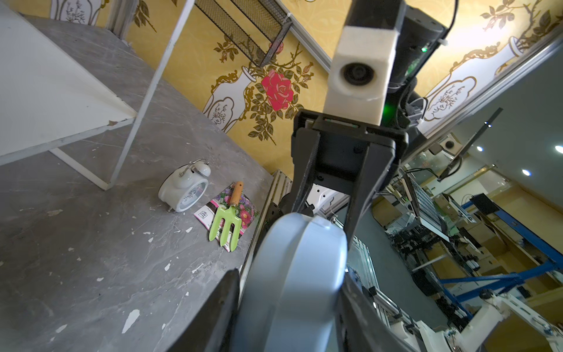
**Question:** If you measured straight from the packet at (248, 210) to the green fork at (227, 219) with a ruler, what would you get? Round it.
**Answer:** approximately 0.08 metres

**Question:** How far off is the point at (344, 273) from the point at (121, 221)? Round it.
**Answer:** approximately 0.39 metres

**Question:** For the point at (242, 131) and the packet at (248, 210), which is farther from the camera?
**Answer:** the point at (242, 131)

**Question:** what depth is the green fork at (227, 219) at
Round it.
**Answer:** approximately 0.48 metres

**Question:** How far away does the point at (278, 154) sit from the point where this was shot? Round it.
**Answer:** approximately 0.81 metres

